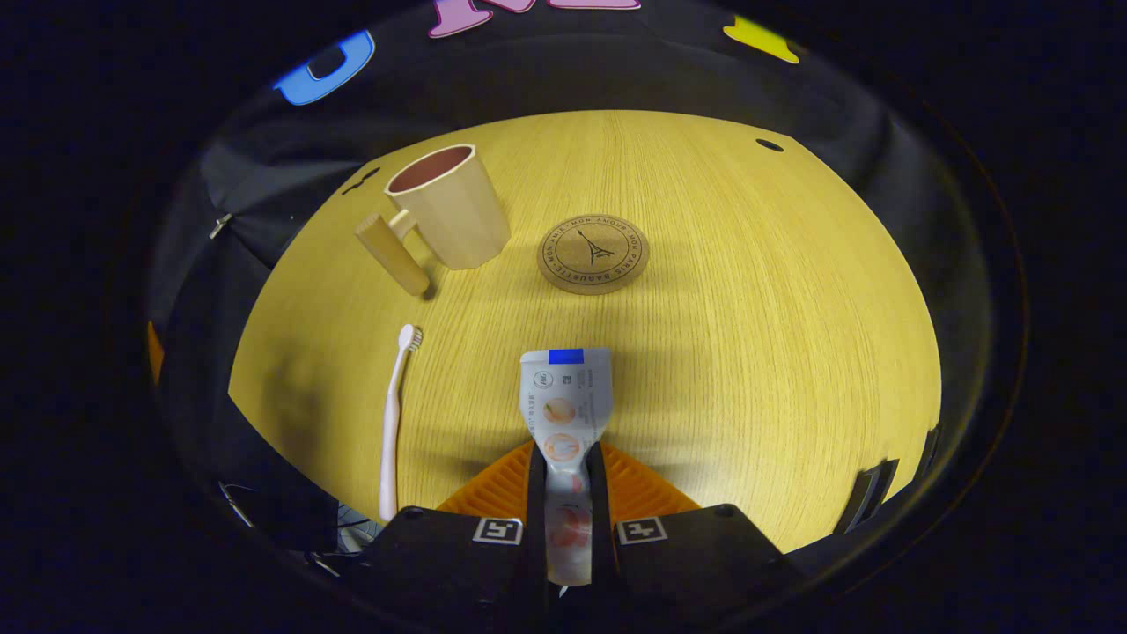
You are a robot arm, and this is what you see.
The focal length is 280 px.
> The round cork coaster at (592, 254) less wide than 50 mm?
no
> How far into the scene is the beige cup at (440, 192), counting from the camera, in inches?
6.8
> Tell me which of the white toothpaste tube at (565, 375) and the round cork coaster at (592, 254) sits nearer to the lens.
white toothpaste tube
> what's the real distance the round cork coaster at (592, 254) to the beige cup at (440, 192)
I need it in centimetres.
13.5
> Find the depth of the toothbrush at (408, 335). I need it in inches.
8.4
